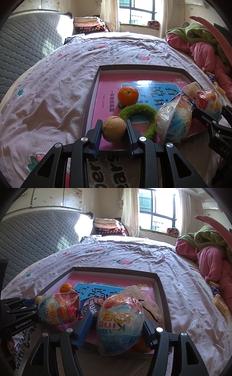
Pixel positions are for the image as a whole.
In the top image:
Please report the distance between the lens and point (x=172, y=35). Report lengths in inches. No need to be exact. 24 inches.
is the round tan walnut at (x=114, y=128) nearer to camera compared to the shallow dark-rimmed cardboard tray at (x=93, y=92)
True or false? True.
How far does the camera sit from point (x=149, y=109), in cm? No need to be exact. 14 centimetres.
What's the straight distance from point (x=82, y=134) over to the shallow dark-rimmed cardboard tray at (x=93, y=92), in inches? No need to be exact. 4 inches.
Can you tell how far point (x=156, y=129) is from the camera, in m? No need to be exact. 0.09 metres.
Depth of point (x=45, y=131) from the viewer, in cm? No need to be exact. 13 centimetres.
